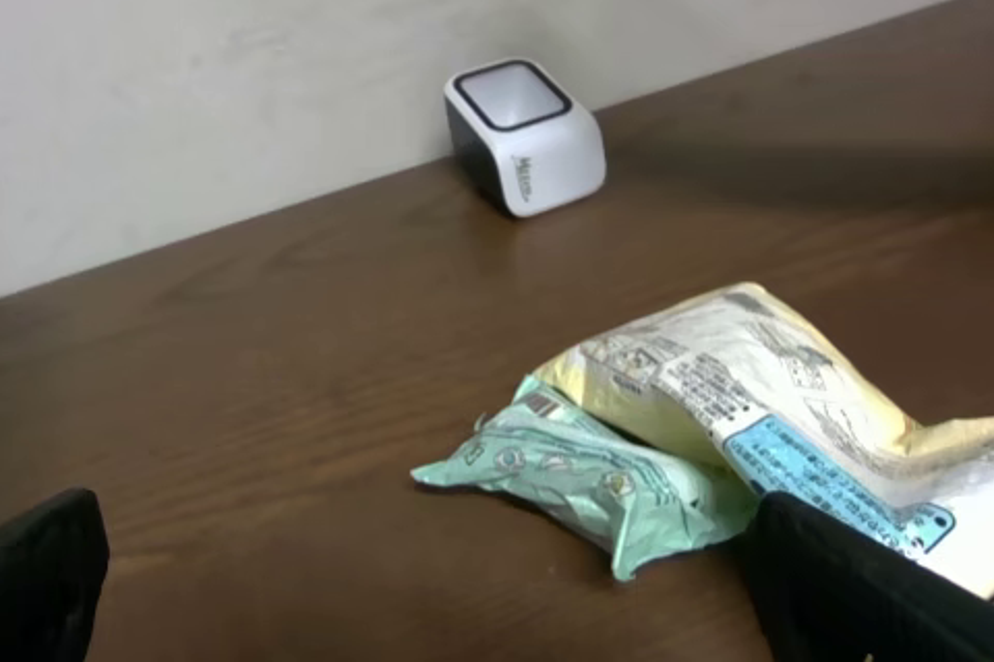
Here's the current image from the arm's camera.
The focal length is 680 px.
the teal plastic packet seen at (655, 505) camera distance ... 24 cm
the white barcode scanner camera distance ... 48 cm
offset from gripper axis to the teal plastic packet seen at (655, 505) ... Right 9 cm and down 10 cm
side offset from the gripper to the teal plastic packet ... Right 9 cm
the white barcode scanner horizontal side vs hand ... Right
